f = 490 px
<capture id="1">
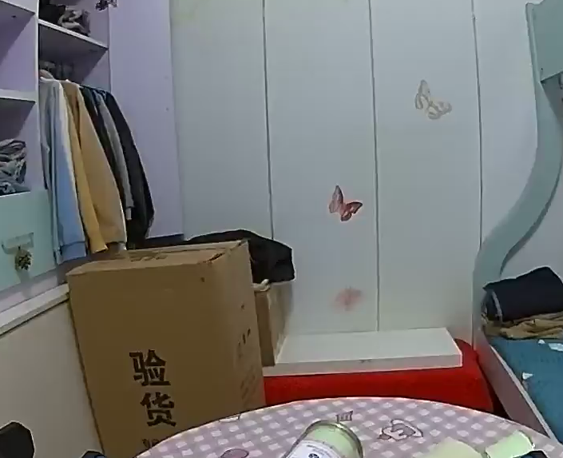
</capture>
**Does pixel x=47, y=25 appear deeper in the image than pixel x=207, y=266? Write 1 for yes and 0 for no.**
1

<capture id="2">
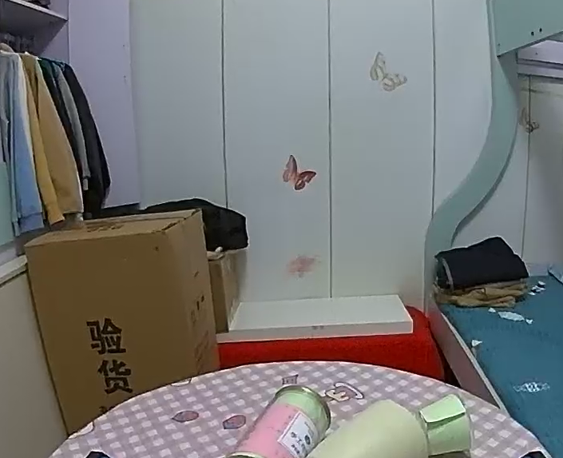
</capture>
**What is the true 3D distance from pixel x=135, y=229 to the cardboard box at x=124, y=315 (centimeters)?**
22 centimeters

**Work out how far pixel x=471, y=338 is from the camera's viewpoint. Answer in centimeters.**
137 centimeters

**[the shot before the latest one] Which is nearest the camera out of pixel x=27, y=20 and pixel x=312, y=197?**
pixel x=27, y=20

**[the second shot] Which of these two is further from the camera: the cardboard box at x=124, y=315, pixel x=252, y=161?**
pixel x=252, y=161

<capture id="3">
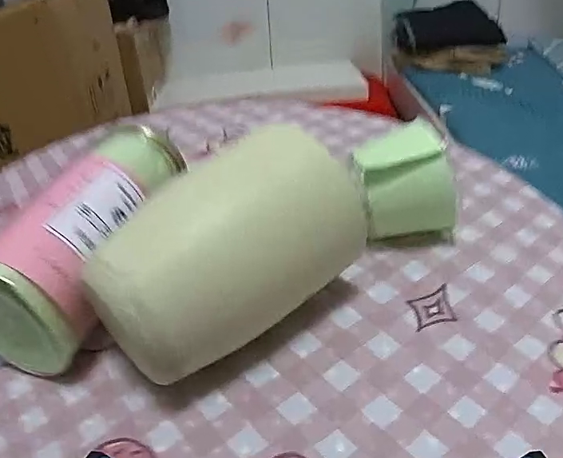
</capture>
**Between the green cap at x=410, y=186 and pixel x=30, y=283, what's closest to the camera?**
pixel x=30, y=283

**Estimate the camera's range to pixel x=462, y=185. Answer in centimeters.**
31 centimeters

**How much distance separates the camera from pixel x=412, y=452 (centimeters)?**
16 centimeters

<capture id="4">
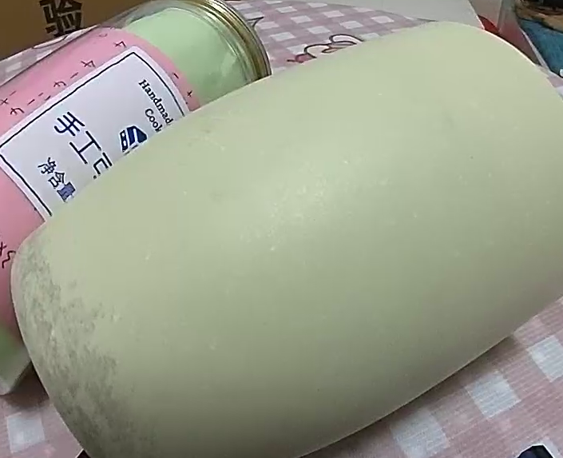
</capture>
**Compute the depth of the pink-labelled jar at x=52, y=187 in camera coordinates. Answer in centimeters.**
11 centimeters

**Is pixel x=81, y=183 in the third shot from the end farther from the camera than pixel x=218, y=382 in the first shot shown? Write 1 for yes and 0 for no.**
1

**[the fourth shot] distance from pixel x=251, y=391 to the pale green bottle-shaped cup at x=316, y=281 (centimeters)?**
2 centimeters

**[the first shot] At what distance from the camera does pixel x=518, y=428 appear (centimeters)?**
50 centimeters

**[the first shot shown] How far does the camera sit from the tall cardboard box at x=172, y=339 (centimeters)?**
119 centimeters

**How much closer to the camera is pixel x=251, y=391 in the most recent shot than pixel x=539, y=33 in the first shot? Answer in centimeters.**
148 centimeters

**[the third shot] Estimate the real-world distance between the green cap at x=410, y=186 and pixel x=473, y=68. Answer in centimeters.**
130 centimeters

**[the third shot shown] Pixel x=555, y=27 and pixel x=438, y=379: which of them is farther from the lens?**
pixel x=555, y=27

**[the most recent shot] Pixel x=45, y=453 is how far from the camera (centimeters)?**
11 centimeters

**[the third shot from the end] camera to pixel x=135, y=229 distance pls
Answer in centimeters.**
122 centimeters

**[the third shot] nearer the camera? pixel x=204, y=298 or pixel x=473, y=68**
pixel x=204, y=298

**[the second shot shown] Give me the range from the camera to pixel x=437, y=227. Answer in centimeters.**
183 centimeters

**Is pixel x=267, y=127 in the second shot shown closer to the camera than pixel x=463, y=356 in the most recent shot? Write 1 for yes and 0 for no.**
0

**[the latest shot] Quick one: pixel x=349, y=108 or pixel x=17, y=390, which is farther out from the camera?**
pixel x=17, y=390

